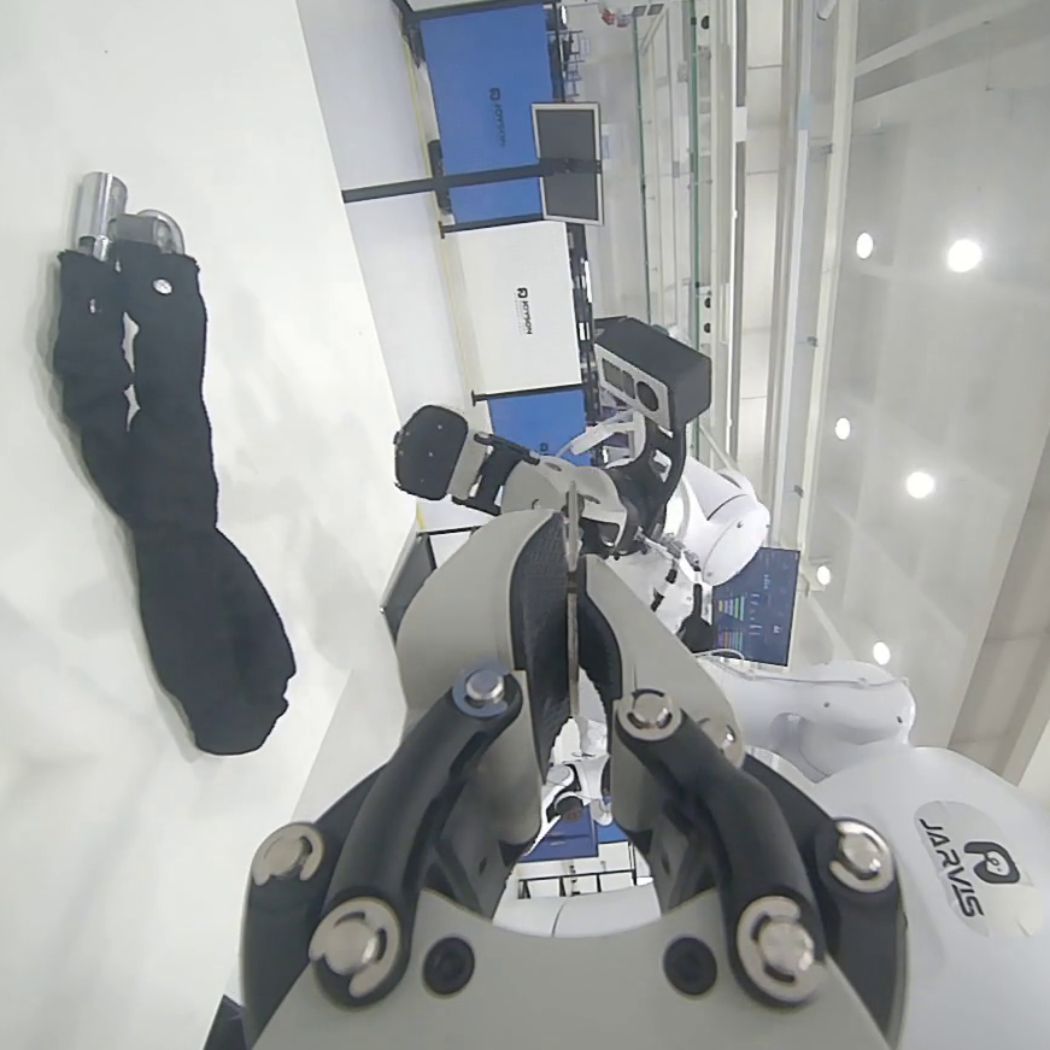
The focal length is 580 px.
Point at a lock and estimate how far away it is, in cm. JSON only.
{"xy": [158, 476], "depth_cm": 25.2}
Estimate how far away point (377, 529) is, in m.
0.60
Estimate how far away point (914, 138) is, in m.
3.82
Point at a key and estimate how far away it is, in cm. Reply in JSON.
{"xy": [572, 625], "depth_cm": 12.4}
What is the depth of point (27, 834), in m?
0.20
